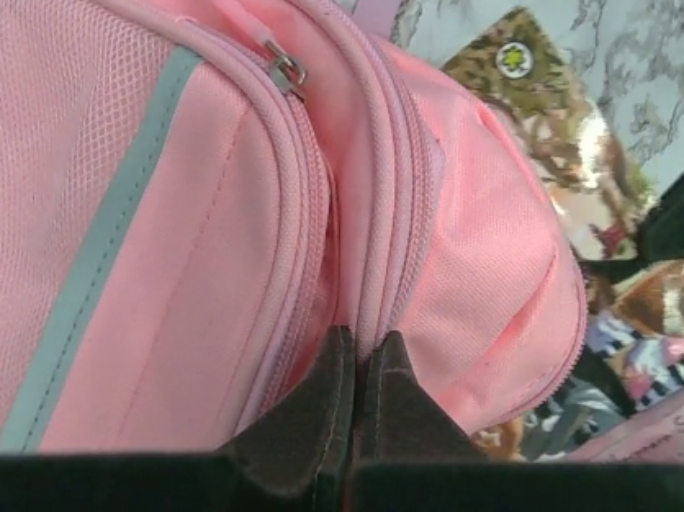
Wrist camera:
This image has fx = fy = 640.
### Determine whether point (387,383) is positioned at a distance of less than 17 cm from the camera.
Yes.

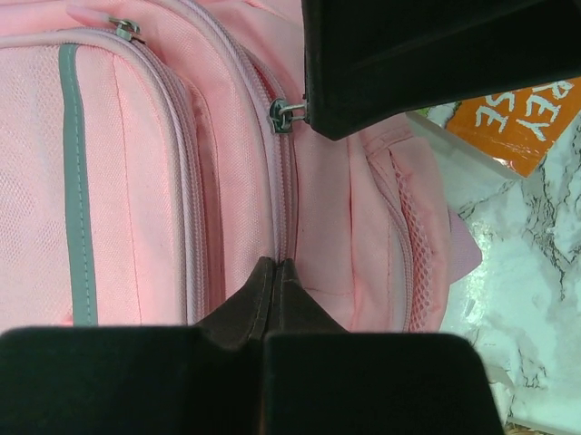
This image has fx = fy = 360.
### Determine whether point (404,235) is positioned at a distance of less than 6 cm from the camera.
No.

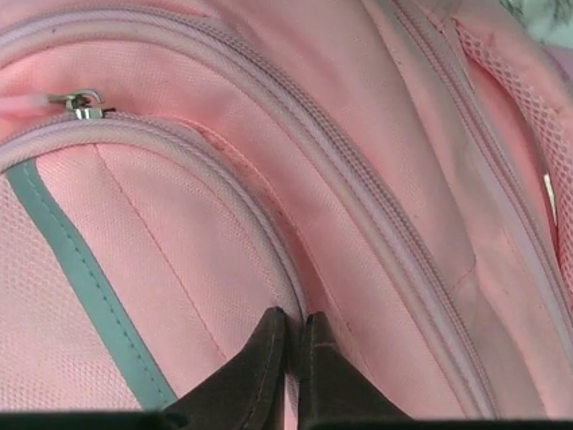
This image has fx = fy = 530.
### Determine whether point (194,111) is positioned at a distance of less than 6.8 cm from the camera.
No.

